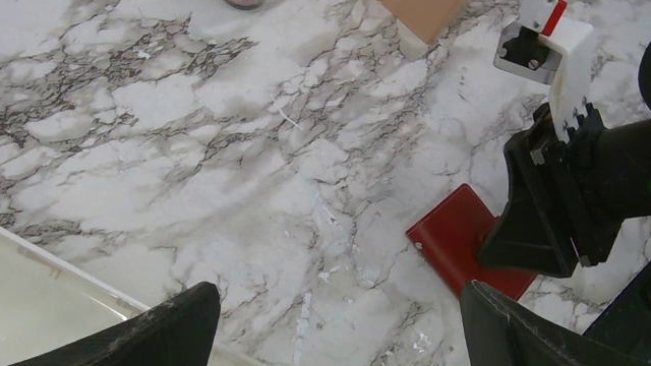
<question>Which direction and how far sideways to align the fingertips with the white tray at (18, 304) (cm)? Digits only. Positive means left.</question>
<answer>20.2</answer>
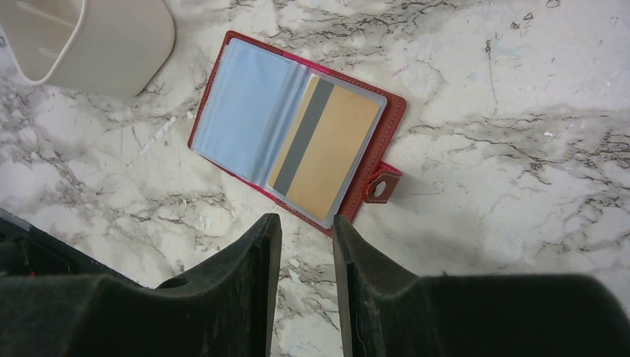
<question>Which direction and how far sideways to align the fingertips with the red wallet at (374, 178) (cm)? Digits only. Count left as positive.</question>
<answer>-3.7</answer>
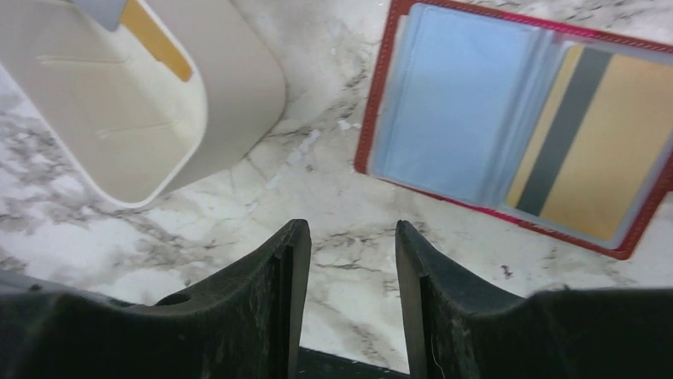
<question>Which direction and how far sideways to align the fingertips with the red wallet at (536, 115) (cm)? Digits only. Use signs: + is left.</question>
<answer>-9.1</answer>
